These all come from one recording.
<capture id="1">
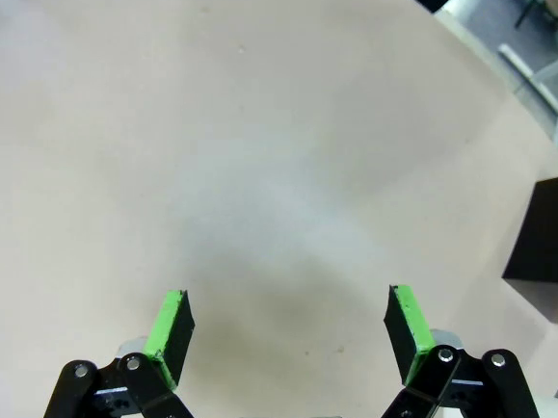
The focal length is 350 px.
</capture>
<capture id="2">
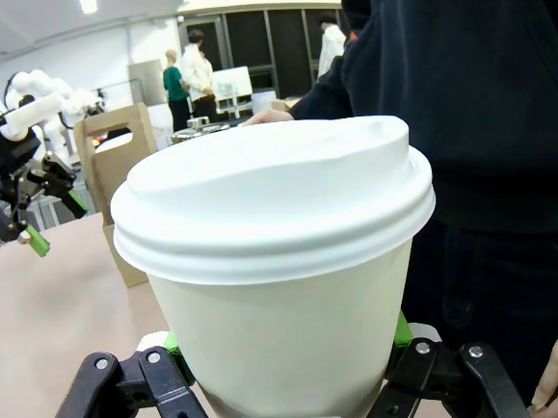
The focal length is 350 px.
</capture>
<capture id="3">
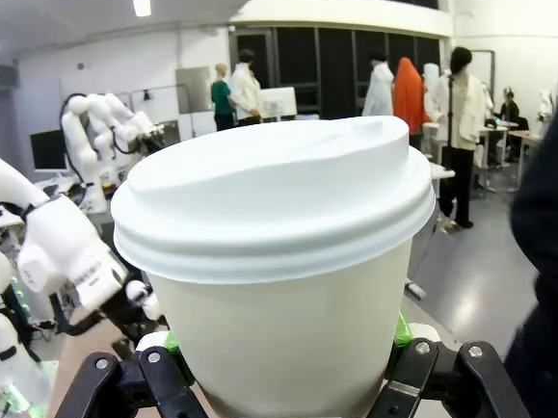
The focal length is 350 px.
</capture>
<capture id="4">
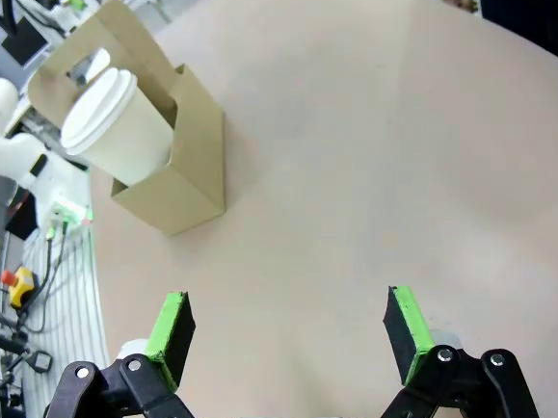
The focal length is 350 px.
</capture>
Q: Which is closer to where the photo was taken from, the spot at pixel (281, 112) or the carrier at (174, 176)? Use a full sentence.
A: Comparing the spot at pixel (281, 112) and the carrier at (174, 176), the smaller distance from the camera belongs to the carrier at (174, 176).
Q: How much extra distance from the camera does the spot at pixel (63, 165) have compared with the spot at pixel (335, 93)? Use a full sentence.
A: The depth gap between the spot at pixel (335, 93) and the farther spot at pixel (63, 165) is 33.5 centimetres.
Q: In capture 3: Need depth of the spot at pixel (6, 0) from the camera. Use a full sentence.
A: Seen from the camera, the spot at pixel (6, 0) lies at a depth of 205.1 centimetres.
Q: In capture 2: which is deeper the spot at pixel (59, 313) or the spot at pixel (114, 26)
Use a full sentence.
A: Ranking the spot at pixel (59, 313) and the spot at pixel (114, 26) by depth, the farther comes out as the spot at pixel (114, 26).
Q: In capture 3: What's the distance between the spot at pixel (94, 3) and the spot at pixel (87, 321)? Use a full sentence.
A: The direct distance between the spot at pixel (94, 3) and the spot at pixel (87, 321) works out to 416.8 centimetres.
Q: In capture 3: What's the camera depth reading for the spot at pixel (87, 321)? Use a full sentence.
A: As far as I can tell, the spot at pixel (87, 321) is 46.5 centimetres from the camera.
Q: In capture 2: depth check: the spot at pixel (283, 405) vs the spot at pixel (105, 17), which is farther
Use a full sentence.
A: Of the spot at pixel (283, 405) and the spot at pixel (105, 17), the camera is farther from the spot at pixel (105, 17).
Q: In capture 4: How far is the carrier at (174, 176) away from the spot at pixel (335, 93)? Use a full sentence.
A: distance from the carrier at (174, 176) to the spot at pixel (335, 93) is roughly 20.5 centimetres
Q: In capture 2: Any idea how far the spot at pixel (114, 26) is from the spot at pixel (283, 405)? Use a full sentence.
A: The straight-line distance between the spot at pixel (114, 26) and the spot at pixel (283, 405) is 656.8 centimetres.
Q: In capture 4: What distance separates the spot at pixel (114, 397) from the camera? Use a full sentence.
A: The distance between the lens and the spot at pixel (114, 397) is 8.7 centimetres.
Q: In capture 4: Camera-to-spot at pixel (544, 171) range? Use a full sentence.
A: In camera coordinates, the spot at pixel (544, 171) has a depth of 23.3 centimetres.
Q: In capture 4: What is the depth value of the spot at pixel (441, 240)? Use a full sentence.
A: The scene depth at the spot at pixel (441, 240) is 25.3 centimetres.
